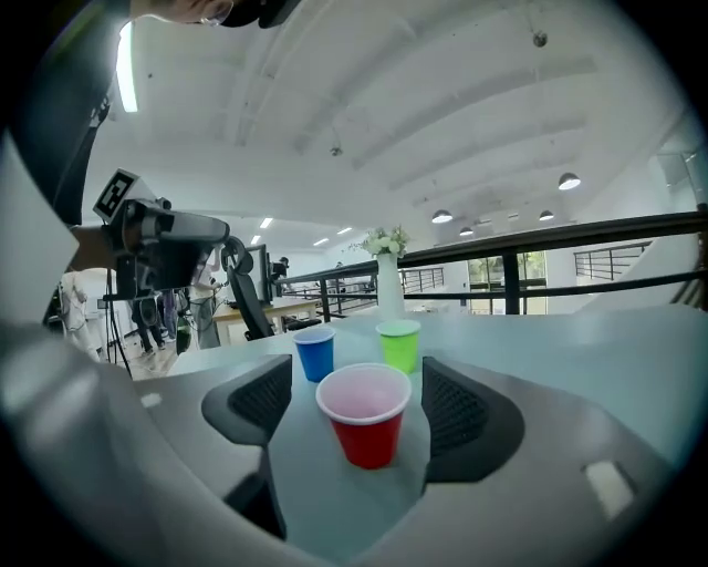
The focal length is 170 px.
Which would the camera see as farther away: the point at column 464, row 172 or the point at column 486, row 197?
the point at column 486, row 197
From where this photo was taken, how far away is the point at column 357, row 134 (metres)?
approx. 2.66 m
What is the distance between the camera and the point at column 305, row 179 (metres)?
approx. 3.02 m
Along the viewing direction, how far away is the point at column 470, row 222 (metres)?
approx. 5.08 m
how far apart the point at column 385, row 163 and the point at column 464, row 172
(Unit: metres)
approx. 2.12 m
